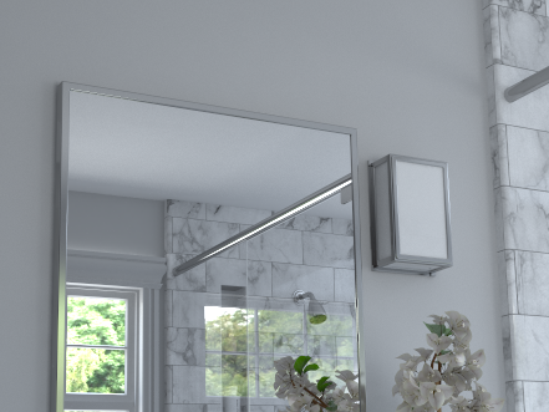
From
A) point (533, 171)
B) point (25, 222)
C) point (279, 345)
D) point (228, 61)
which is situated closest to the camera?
point (25, 222)

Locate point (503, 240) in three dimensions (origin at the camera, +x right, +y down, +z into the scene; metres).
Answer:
(0.57, 0.09, 2.70)

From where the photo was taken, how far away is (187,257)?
7.57 ft

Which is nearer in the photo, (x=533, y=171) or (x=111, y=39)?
(x=111, y=39)

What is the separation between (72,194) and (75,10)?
1.34 ft

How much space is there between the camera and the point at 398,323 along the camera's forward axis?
2.54 m

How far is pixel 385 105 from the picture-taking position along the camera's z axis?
8.76 feet

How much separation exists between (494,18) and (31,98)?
1.23 m

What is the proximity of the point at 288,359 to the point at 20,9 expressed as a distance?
2.98 ft

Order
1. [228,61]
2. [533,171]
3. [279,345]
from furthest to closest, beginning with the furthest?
1. [533,171]
2. [228,61]
3. [279,345]

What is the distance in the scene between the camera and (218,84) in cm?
248

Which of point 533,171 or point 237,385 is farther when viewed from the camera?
point 533,171

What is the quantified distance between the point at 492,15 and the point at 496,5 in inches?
1.2

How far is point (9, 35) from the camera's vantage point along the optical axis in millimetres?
2285

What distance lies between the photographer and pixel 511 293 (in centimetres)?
266

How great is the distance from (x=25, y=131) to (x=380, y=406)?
97cm

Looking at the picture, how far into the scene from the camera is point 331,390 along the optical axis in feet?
7.81

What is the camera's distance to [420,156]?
2.68m

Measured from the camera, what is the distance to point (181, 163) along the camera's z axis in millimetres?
2355

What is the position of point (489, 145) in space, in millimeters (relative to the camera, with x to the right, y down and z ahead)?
(546, -154, 2791)

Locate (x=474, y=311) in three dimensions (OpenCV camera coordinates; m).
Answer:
(0.48, 0.26, 2.64)

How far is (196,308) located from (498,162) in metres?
0.92

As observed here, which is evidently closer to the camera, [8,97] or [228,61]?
[8,97]
